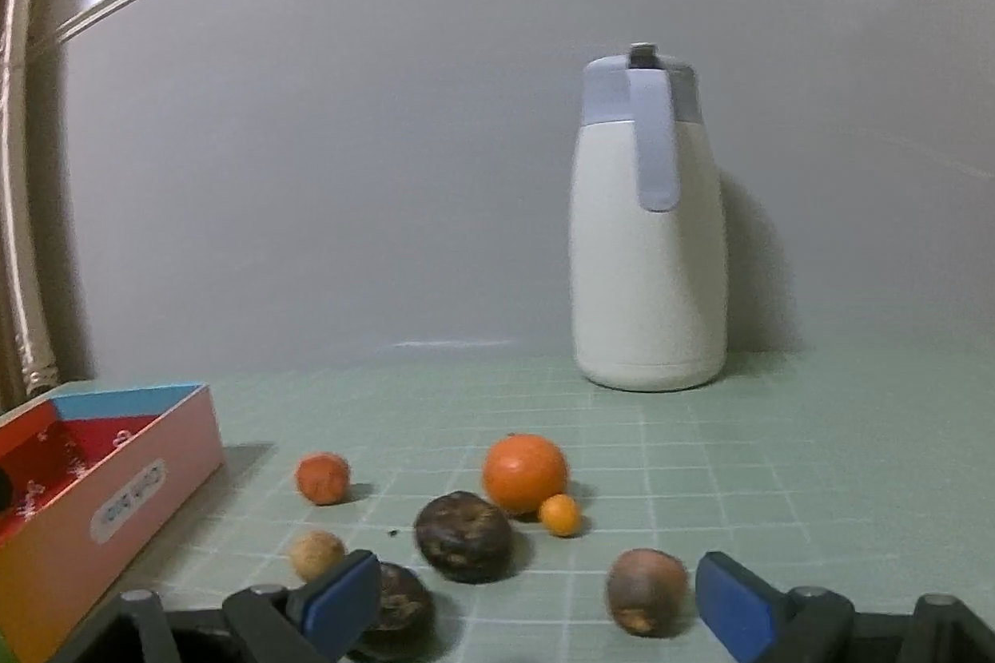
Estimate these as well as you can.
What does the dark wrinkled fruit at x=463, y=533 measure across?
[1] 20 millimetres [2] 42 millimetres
[2] 42 millimetres
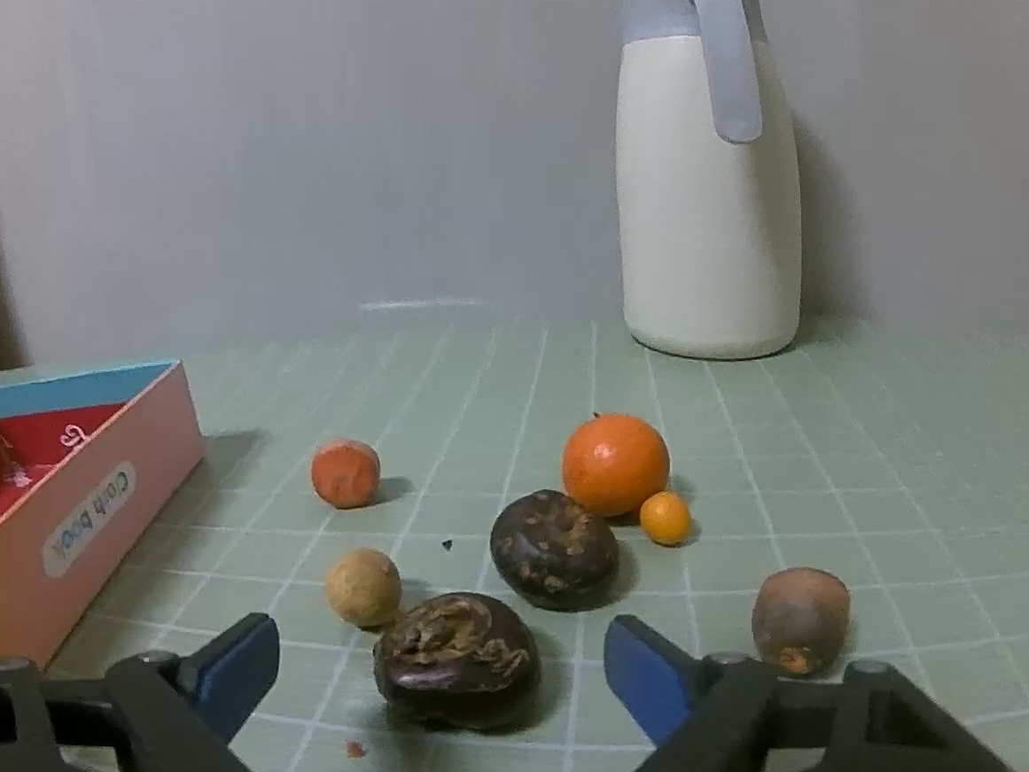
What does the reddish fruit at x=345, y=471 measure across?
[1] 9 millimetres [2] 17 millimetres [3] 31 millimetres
[3] 31 millimetres
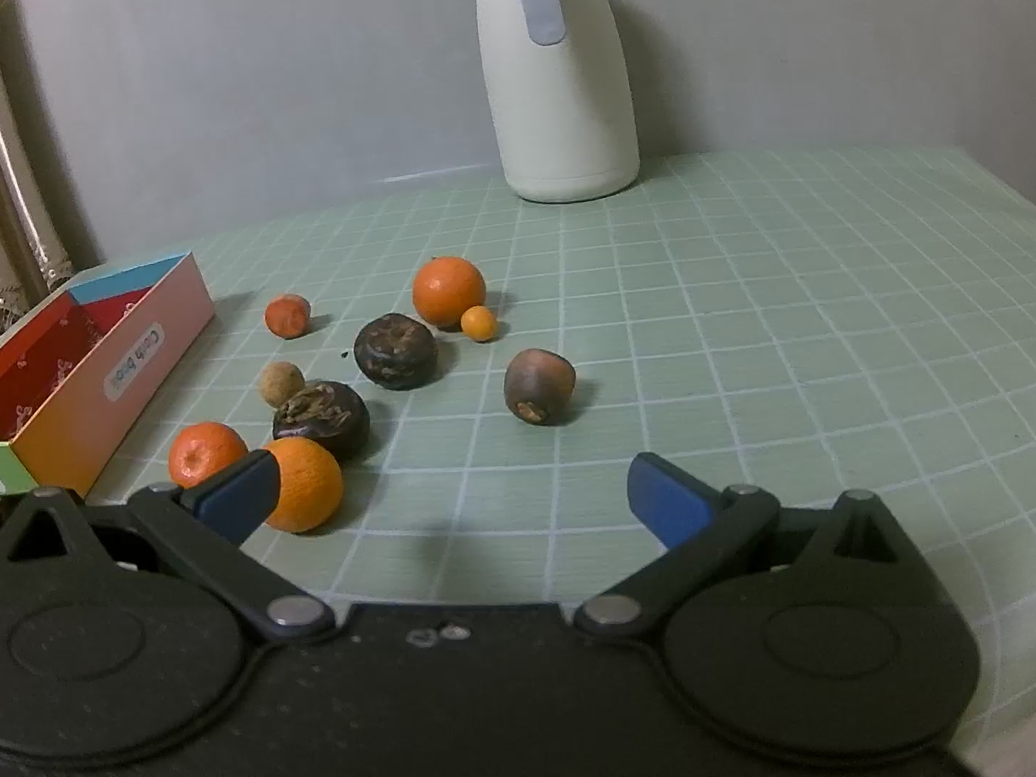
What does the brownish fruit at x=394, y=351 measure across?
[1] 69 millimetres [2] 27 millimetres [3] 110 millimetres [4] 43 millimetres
[4] 43 millimetres
